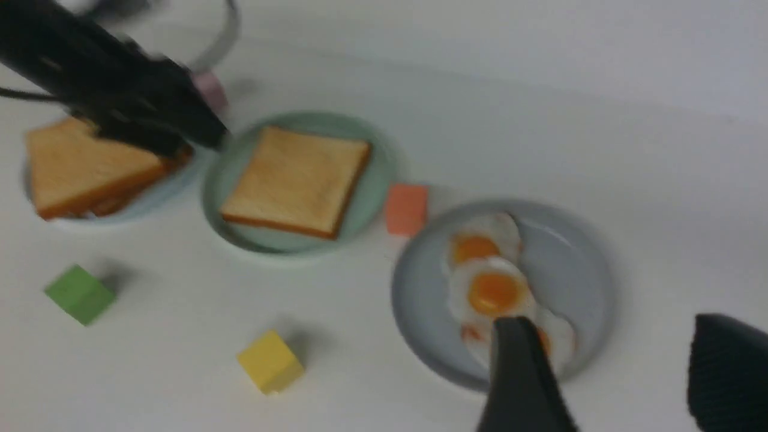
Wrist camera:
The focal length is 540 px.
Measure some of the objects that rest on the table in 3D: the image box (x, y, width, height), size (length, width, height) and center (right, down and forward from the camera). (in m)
- yellow cube: [238, 331, 66, 63]; [0.036, 0.035, 0.036]; [-0.088, 0.120, 0.432] m
- green cube: [46, 265, 69, 61]; [0.035, 0.034, 0.036]; [-0.265, 0.071, 0.486] m
- gray plate: [392, 200, 224, 191]; [0.182, 0.162, 0.018]; [0.100, 0.062, 0.466] m
- pink cube: [385, 184, 43, 53]; [0.035, 0.035, 0.039]; [0.023, -0.002, 0.507] m

